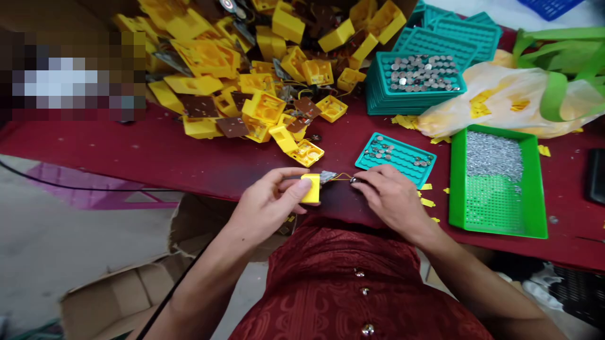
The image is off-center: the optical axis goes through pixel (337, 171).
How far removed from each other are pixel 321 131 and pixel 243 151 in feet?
0.458

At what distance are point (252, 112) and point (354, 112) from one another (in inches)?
6.89

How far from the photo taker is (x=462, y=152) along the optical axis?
0.866 feet

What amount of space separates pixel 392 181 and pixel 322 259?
20.9 cm

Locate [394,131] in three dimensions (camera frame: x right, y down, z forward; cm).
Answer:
(11.0, -10.2, 29.4)

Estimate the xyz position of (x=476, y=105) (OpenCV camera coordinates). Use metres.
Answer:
(0.291, -0.183, 0.320)

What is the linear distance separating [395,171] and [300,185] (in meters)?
0.123

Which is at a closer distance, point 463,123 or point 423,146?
point 463,123

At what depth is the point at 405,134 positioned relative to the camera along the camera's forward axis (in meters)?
0.296

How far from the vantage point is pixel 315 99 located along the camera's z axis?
26.9cm

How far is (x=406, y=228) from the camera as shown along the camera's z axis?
0.176 meters

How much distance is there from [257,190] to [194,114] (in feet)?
0.567

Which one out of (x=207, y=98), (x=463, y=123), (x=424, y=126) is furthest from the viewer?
(x=424, y=126)

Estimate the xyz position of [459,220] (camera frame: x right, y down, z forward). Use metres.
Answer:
(0.192, 0.101, 0.239)

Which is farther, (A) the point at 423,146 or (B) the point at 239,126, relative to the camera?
(A) the point at 423,146

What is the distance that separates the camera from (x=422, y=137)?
0.299 metres

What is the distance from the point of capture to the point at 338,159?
0.268 m

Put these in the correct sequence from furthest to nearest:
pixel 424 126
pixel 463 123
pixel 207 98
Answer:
pixel 424 126
pixel 463 123
pixel 207 98

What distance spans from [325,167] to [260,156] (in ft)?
0.365

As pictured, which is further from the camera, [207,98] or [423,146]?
[423,146]

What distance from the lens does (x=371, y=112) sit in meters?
0.277

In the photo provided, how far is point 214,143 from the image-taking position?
255 millimetres

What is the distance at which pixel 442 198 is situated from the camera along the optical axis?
0.904ft
